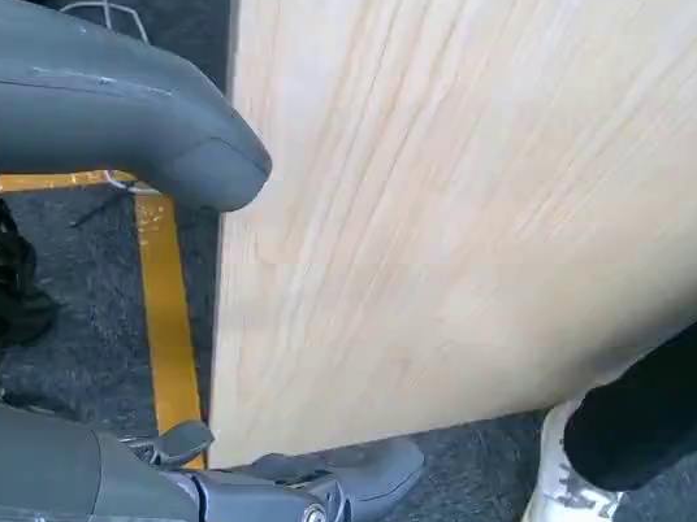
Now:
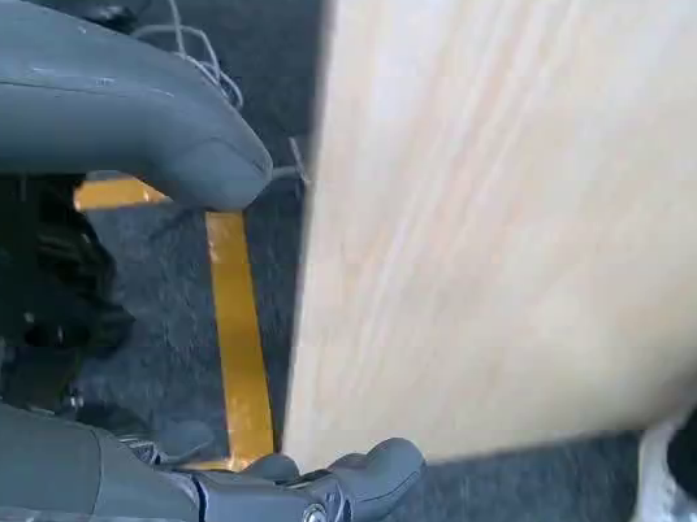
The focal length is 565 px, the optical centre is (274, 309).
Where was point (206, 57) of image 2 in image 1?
[136, 32]
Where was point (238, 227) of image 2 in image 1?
[168, 212]
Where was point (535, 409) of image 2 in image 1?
[447, 394]
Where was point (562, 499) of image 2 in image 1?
[472, 476]
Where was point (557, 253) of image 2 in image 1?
[458, 253]
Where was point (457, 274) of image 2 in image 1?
[366, 272]
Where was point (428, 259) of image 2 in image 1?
[339, 257]
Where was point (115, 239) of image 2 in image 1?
[39, 225]
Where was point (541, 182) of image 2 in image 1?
[439, 190]
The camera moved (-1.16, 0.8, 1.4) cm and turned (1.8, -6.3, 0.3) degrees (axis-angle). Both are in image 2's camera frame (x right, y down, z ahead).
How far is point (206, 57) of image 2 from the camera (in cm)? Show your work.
Match in image 1: (136, 32)
Lens distortion: small
Corrected for the turn = (136, 32) rotated by (-1.8, 6.3, -0.3) degrees = (201, 60)
Parallax in x = 201 - 206 = -5 px, too small to triangulate
Depth by eye ≈ 113.7 cm
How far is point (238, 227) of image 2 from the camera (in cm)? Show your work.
Match in image 1: (168, 212)
Lens distortion: small
Corrected for the turn = (168, 212) rotated by (-1.8, 6.3, -0.3) degrees = (231, 232)
Parallax in x = 231 - 238 = -7 px, too small to triangulate
Depth by eye ≈ 92.4 cm
